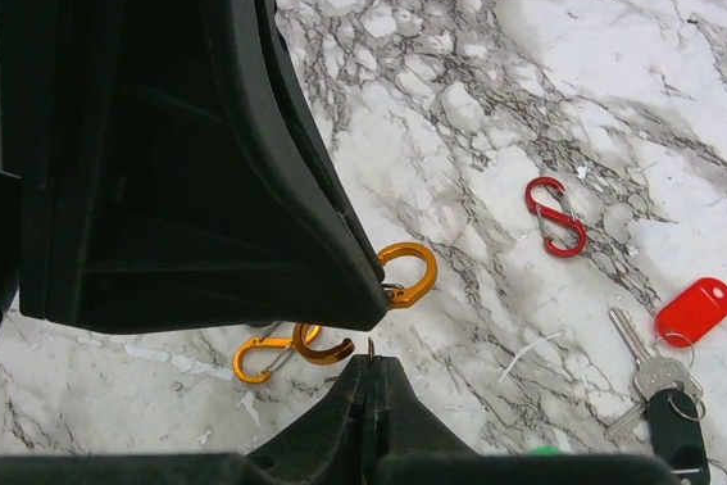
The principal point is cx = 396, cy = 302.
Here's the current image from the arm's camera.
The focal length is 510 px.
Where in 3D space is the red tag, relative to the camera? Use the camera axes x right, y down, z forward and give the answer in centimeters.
(15.7, 0.0, 25.3)
